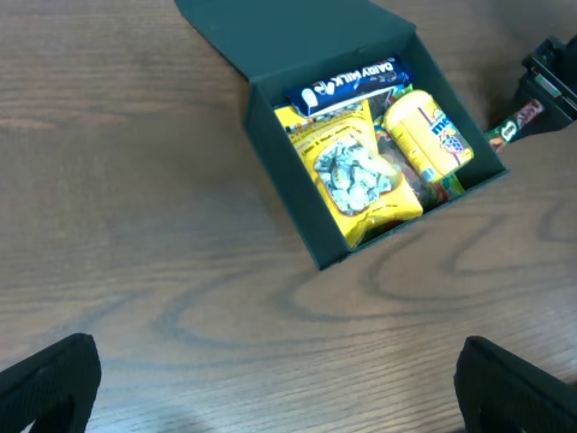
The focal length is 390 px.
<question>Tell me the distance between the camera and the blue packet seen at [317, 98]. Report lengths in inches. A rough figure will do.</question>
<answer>about 16 inches</answer>
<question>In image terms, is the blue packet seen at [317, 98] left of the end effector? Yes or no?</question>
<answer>no</answer>
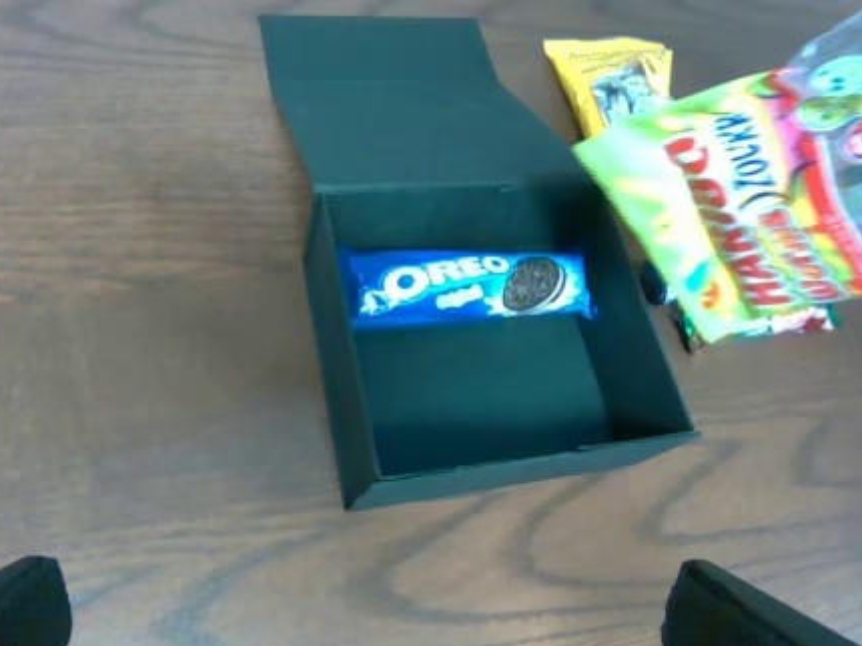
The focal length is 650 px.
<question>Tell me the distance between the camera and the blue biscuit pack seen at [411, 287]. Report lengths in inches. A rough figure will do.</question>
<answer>about 17 inches</answer>
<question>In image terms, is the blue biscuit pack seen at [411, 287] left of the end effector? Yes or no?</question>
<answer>no</answer>
